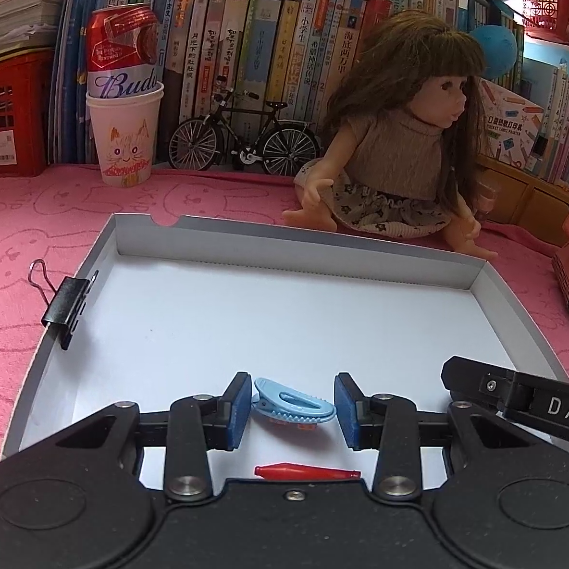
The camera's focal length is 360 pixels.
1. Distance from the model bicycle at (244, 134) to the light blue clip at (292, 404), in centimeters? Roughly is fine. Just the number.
33
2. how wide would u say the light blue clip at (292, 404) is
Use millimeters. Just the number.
15
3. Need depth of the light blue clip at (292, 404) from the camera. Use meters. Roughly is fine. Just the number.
0.15
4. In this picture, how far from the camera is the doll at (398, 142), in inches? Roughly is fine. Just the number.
12
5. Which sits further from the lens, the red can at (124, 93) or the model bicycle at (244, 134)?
model bicycle
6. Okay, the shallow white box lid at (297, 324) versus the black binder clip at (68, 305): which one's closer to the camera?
black binder clip
